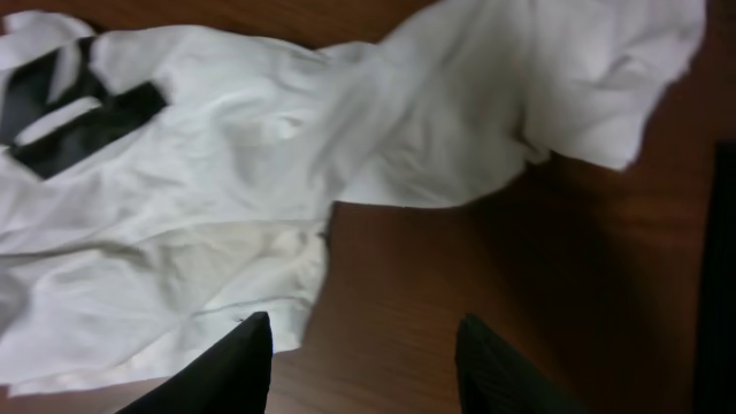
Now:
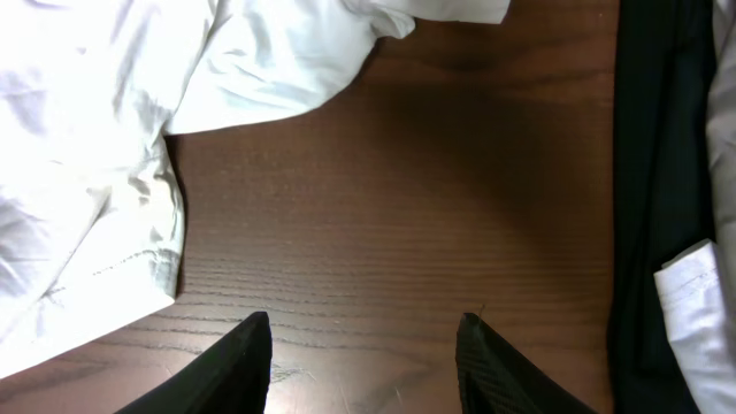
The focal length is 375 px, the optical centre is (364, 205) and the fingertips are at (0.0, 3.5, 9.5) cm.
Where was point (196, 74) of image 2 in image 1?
[371, 158]
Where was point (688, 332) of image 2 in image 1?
out of view
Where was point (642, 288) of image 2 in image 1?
out of view
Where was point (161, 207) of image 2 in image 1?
[311, 260]
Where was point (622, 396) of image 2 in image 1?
out of view
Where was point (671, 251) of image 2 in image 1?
out of view
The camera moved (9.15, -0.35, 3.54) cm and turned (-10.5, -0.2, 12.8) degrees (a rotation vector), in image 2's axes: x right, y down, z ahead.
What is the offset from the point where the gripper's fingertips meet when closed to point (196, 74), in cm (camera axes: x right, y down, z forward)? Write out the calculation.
In image 1: (371, 158)
Lens distortion: small
With the camera's turn undone = (371, 158) rotated by (10.5, 0.2, -12.8) degrees = (354, 86)
Disparity in x = 354 - 196 = 158 px
Pixels from centre = 354 - 364 = -10 px
Depth = (focal length * move right - pixels from centre * move ahead) / disparity = (375 * 9.15 - (-10) * 3.54) / 158 = (3431.25 - (-35.4)) / 158 = 3466.65 / 158 = 21.9 cm
Right of the camera ~ -10.0 cm
Down from the camera ~ -7.8 cm
From the fingertips = (right, down, depth) - fingertips = (-10.0, -7.8, 21.9) - (0.0, 3.5, 9.5) = (-10.0, -11.3, 12.4) cm
Between the fingers? no
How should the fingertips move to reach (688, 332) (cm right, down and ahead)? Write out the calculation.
In image 1: out of view, so can't triangulate
Depth ~ 22.4 cm
Right of the camera ~ 19.6 cm
Down from the camera ~ 7.7 cm
From the fingertips = (right, down, depth) - fingertips = (19.6, 7.7, 22.4) - (0.0, 3.5, 9.5) = (19.6, 4.2, 12.9) cm
Between the fingers? no
